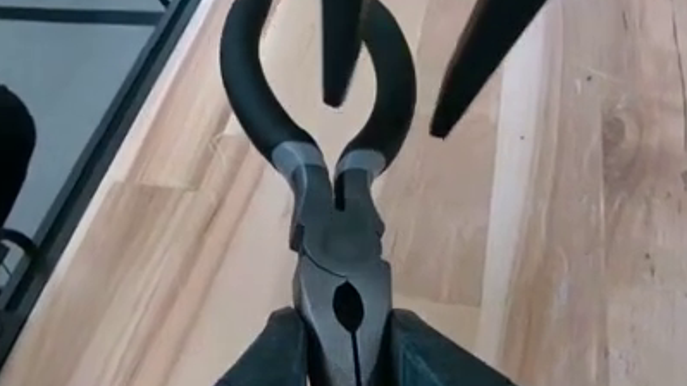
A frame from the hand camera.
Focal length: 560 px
(1) Estimate the real-world distance between the spot at pixel <667, 211> and the spot at pixel <68, 14>. Answer in centimetres.
Solution: 202.7 cm
(2) How do the spot at pixel <68, 14> and the spot at pixel <667, 211> compare, which is closer to the camera?
Solution: the spot at pixel <667, 211>
(3) Which is closer to the camera if you compare the spot at pixel <42, 88> and the spot at pixel <543, 347>?
Solution: the spot at pixel <543, 347>
(4) whats closer to the camera the spot at pixel <379, 378> or the spot at pixel <191, 376>
Solution: the spot at pixel <379, 378>
(5) In this picture, how far from the camera is the spot at pixel <255, 264> in centimetres?
Solution: 23.3 cm
